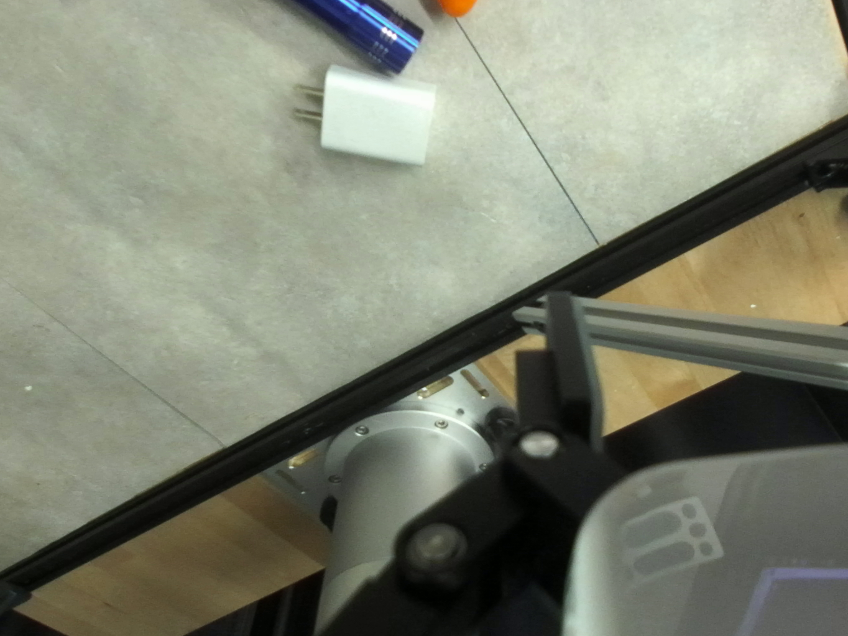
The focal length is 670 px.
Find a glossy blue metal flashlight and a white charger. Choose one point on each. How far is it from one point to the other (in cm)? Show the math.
Glossy blue metal flashlight: at (382, 35), depth ≈ 30.9 cm
White charger: at (373, 117), depth ≈ 32.4 cm
Offset across the image ≈ 3.4 cm
Depth offset = 32.4 − 30.9 = 1.5 cm
Total distance = √(offset across the image² + depth offset²) = √(3.4² + 1.5²) = 3.7 cm
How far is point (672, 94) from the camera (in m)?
0.35
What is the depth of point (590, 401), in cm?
11.2
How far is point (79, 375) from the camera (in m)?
0.43
